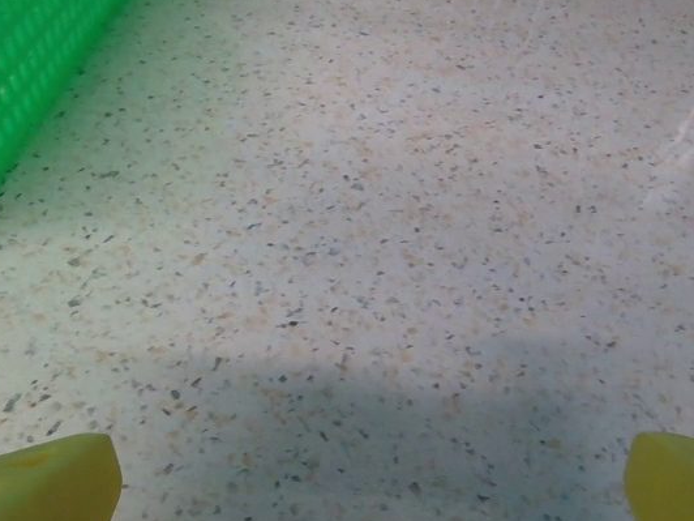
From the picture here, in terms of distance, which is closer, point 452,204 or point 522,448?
point 522,448

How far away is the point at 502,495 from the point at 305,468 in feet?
0.189

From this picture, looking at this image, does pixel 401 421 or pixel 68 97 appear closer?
pixel 401 421

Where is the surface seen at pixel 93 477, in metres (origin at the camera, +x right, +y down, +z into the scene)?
(-0.044, 0.037, 0.088)

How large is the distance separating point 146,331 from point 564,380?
0.139m

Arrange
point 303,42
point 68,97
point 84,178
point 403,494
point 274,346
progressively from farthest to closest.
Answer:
point 303,42 > point 68,97 > point 84,178 > point 274,346 > point 403,494

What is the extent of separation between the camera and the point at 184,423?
15.2 cm

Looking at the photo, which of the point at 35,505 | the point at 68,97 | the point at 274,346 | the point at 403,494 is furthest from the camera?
the point at 68,97

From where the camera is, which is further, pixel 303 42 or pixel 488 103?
pixel 303 42

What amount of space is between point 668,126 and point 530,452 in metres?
0.193

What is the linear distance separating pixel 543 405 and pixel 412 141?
0.419 ft

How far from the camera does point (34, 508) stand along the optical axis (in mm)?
74

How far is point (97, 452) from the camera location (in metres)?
0.089

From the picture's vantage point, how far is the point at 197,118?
0.767ft

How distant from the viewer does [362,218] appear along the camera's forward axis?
20.4 cm

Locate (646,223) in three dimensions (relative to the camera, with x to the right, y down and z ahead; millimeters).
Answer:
(127, -15, 211)

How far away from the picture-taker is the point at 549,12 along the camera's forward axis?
0.312m

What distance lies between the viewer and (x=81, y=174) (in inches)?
8.24

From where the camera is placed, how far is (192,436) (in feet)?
0.493

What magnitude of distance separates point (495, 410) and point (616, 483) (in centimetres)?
4.0

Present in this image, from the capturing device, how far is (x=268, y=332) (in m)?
0.172

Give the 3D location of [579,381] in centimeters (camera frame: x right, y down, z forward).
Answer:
(7.8, 4.1, 16.7)

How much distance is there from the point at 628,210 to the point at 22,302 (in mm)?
236
